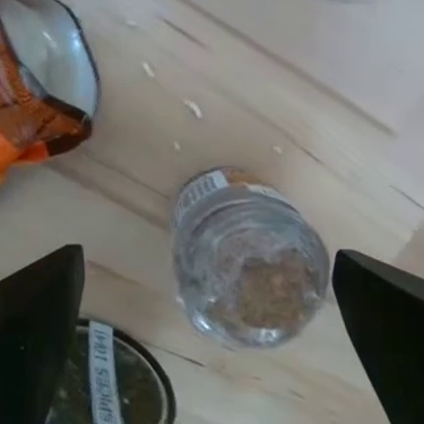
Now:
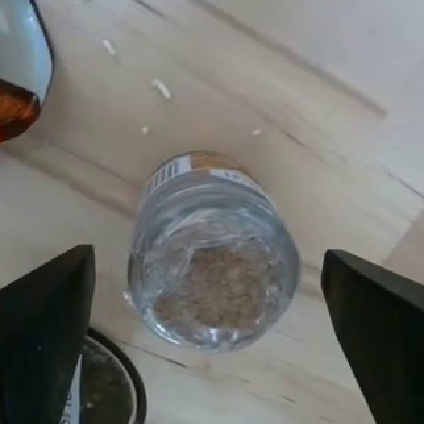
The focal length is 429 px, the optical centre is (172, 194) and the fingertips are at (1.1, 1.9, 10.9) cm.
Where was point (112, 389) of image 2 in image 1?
[144, 386]
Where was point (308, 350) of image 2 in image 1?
[316, 348]
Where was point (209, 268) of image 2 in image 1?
[257, 275]
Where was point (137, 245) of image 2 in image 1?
[184, 253]
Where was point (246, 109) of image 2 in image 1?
[270, 128]
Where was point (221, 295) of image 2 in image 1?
[265, 299]
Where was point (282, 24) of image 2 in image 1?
[305, 53]
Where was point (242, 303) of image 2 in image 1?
[284, 306]
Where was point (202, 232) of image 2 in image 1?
[250, 243]
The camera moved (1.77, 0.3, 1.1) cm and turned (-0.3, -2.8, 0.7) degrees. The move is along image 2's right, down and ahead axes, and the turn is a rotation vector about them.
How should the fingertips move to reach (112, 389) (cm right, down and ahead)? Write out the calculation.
Match in image 1: (144, 386)
Lens distortion: small
With the camera's turn undone = (144, 386) rotated by (0.3, 2.8, -0.7) degrees = (167, 383)
Parallax in x = 167 − 112 = 55 px
Pixels from centre = 167 − 172 = -5 px
Depth = (focal length × move right − pixels from centre × move ahead) ÷ parallax = (429 × 1.77 − (-5) × 1.1) ÷ 55 = (759.33 − (-5.5)) ÷ 55 = 764.83 ÷ 55 = 13.9 cm
Right of the camera = (x − centre x) × depth ÷ focal length = (112 − 172) × 13.9 ÷ 429 = -1.9 cm
Down from the camera = (y − centre y) × depth ÷ focal length = (389 − 194) × 13.9 ÷ 429 = 6.3 cm
From the fingertips = (right, down, depth) − fingertips = (-1.9, 6.3, 13.9) − (1.1, 1.9, 10.9) = (-3.0, 4.4, 3.0) cm
Between the fingers? no
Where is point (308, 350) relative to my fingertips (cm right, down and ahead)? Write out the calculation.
Match in image 1: (316, 348)
Lens distortion: small
With the camera's turn undone = (316, 348) rotated by (0.3, 2.8, -0.7) degrees = (341, 346)
Parallax in x = 341 − 308 = 33 px
Pixels from centre = 341 − 172 = 169 px
Depth = (focal length × move right − pixels from centre × move ahead) ÷ parallax = (429 × 1.77 − 169 × 1.1) ÷ 33 = (759.33 − 185.9) ÷ 33 = 573.43 ÷ 33 = 17.4 cm
Right of the camera = (x − centre x) × depth ÷ focal length = (308 − 172) × 17.4 ÷ 429 = 5.5 cm
Down from the camera = (y − centre y) × depth ÷ focal length = (350 − 194) × 17.4 ÷ 429 = 6.3 cm
From the fingertips = (right, down, depth) − fingertips = (5.5, 6.3, 17.4) − (1.1, 1.9, 10.9) = (4.4, 4.4, 6.5) cm
Between the fingers? no
